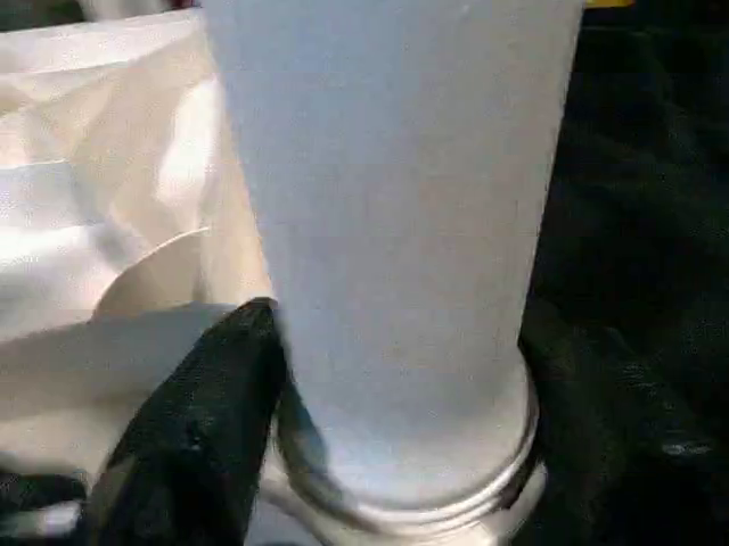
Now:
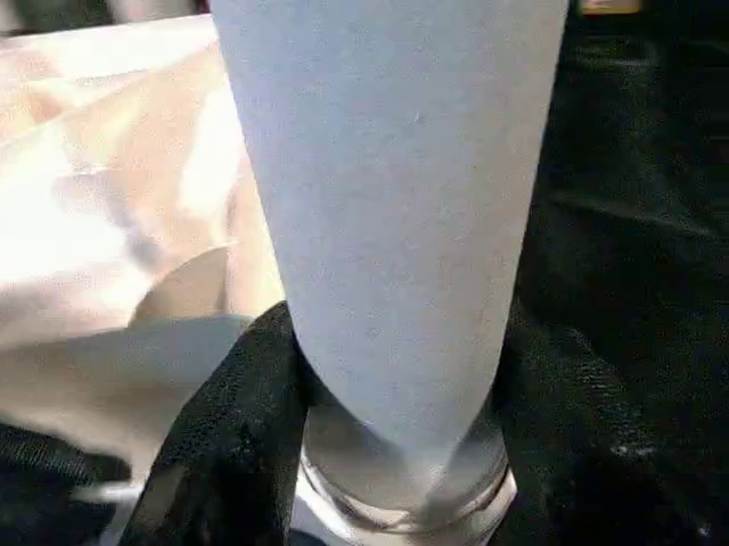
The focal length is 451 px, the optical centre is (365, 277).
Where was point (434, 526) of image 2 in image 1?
out of view
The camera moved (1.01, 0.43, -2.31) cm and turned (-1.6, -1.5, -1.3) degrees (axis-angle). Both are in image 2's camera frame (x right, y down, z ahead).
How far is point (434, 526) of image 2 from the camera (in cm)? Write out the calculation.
Match in image 1: out of view, so can't triangulate
Depth ≈ 8.6 cm
